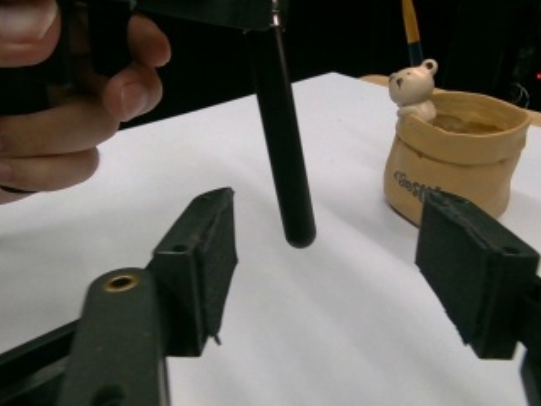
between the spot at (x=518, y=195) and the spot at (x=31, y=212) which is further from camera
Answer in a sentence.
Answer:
The spot at (x=31, y=212) sits farther back.
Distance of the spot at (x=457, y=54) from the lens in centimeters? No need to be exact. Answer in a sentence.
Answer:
It's roughly 124 cm from the lens.
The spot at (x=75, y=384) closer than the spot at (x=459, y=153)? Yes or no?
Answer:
yes
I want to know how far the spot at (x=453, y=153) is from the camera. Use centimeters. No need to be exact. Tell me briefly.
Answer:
20 cm.
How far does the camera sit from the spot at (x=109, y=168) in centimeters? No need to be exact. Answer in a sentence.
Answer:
I'd say 38 cm.
